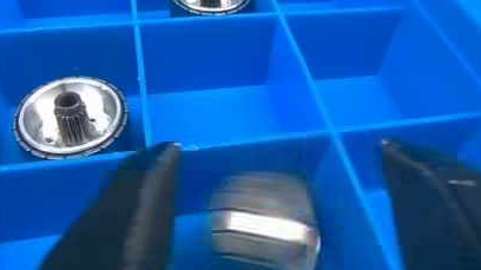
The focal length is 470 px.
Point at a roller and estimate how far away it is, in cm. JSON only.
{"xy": [261, 239], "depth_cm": 11.6}
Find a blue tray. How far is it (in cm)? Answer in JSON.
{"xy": [349, 67], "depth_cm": 18.8}
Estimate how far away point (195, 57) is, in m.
0.170
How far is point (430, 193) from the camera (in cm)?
7.7
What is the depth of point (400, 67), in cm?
17.8
